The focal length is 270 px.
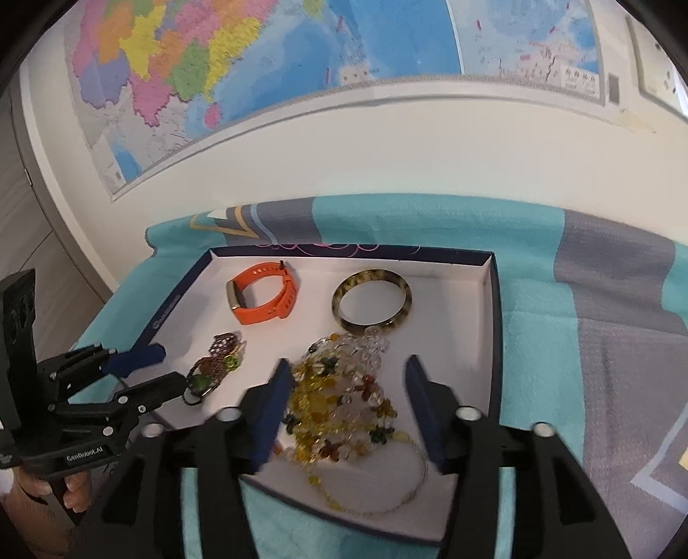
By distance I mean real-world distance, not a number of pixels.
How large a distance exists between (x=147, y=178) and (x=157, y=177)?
4.5 cm

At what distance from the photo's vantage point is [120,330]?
282 mm

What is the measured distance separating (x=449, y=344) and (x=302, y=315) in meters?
0.116

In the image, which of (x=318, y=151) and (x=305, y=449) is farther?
(x=318, y=151)

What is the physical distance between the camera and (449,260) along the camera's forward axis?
192 mm

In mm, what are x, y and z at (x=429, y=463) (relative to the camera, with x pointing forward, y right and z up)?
(113, 46, -98)

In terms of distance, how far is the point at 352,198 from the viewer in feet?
0.867

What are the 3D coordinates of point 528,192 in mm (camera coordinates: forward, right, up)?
(192, 167, 83)

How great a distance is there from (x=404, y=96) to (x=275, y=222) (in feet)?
0.656

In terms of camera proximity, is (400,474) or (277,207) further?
(277,207)

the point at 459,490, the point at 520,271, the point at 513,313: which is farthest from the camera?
the point at 520,271

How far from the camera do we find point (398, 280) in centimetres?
20.7

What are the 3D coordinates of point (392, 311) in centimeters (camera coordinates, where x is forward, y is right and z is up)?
(19.4, 3.6, -2.4)

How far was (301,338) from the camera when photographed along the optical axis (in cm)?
19.7

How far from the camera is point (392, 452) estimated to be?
12.3 cm

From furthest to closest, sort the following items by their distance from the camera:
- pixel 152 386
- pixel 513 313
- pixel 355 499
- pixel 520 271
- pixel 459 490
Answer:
pixel 520 271, pixel 513 313, pixel 152 386, pixel 355 499, pixel 459 490

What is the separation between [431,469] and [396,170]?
241 mm

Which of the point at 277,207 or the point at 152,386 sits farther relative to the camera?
the point at 277,207

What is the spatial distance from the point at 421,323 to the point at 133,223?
0.710 meters

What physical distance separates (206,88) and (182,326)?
0.279 m

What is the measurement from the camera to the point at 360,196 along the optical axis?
26.2cm

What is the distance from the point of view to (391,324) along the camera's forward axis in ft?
0.590

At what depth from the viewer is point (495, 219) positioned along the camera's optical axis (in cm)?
20.6
